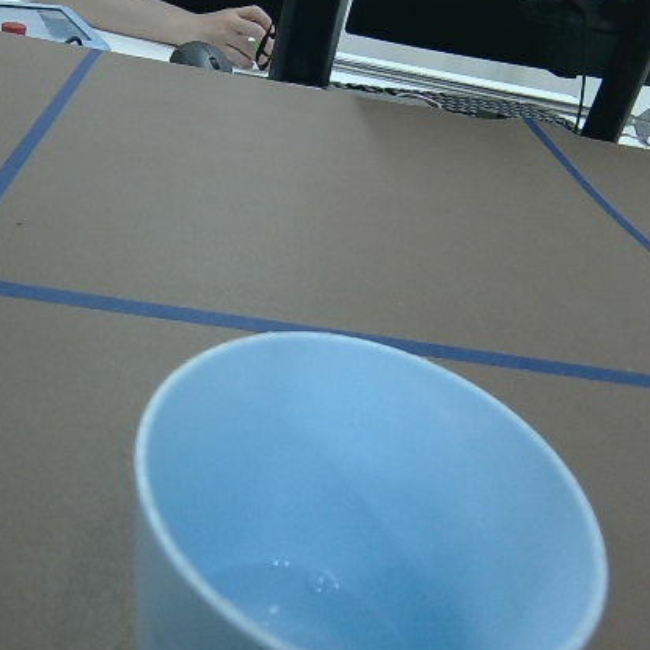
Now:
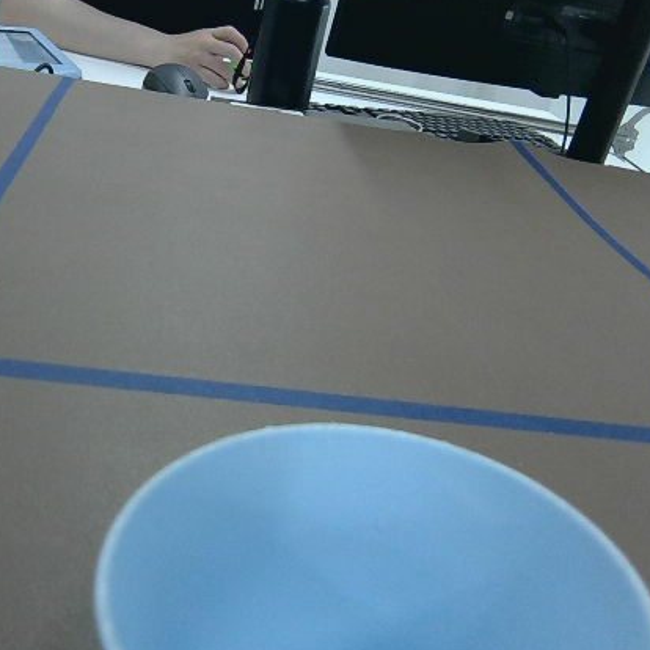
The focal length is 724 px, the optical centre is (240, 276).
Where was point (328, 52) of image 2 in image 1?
[348, 29]
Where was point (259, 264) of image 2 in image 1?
[267, 217]
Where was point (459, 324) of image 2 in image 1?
[451, 276]
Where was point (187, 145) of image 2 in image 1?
[206, 112]
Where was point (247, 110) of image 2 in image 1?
[267, 84]
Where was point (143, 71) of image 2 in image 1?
[170, 49]
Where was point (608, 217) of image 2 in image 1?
[611, 190]
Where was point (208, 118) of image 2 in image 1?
[229, 89]
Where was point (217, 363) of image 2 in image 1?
[221, 298]
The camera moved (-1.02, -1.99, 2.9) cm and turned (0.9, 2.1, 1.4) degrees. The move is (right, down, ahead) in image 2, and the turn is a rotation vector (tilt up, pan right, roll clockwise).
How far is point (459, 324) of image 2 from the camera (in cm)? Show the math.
Match in image 1: (451, 276)
Lens distortion: small
With the camera's turn undone = (451, 276) rotated by (-0.9, -2.1, -1.4) degrees = (423, 283)
Parallax in y = 283 − 324 = -41 px
Pixels from centre = 283 − 276 = 7 px
Depth = (focal length × move down − pixels from centre × move ahead) / parallax = (724 × (-1.99) − 7 × 2.9) / (-41) = (-1440.76 − 20.3) / (-41) = -1461.06 / (-41) = 35.6 cm
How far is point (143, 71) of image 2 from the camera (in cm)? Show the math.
Match in image 1: (170, 49)
Lens distortion: small
With the camera's turn undone = (170, 49) rotated by (-0.9, -2.1, -1.4) degrees = (138, 63)
Parallax in y = 63 − 71 = -8 px, too small to triangulate
Estimated depth ≈ 105.8 cm
